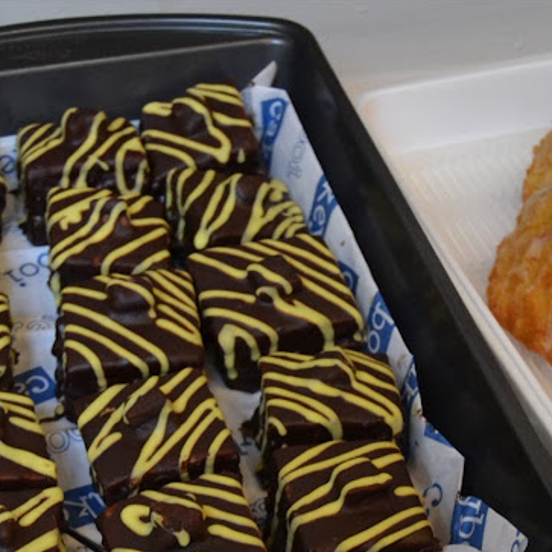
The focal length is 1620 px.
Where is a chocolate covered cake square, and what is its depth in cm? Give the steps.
Pixel: (189, 546)
Edges: (104, 543), (266, 551)
Span in the image = √((266 − 104)² + (551 − 543)²) = 162 px
True span ≈ 5.5 cm
Depth = focal length × true span ÷ span in the image = 1620 × 5.5 ÷ 162 = 55.0 cm
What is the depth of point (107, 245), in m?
0.654
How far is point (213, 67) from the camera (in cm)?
71.2
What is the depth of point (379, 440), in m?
0.585
